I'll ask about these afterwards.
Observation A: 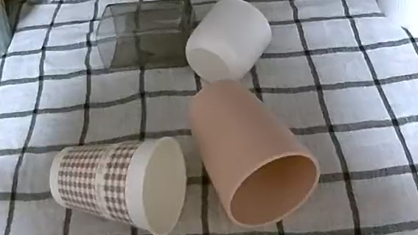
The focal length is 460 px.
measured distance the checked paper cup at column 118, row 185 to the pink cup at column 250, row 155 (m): 0.095
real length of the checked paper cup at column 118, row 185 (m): 0.109
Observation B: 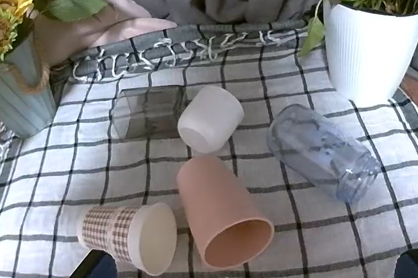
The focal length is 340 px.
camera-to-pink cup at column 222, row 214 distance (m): 0.297
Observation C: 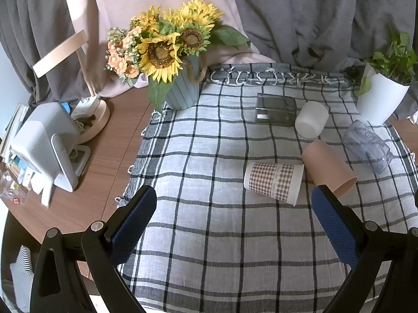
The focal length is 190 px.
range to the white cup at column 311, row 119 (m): 0.375
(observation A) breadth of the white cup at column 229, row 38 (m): 0.066
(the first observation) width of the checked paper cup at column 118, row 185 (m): 0.060
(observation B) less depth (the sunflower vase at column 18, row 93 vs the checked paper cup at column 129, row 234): checked paper cup
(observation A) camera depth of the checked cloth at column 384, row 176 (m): 0.367
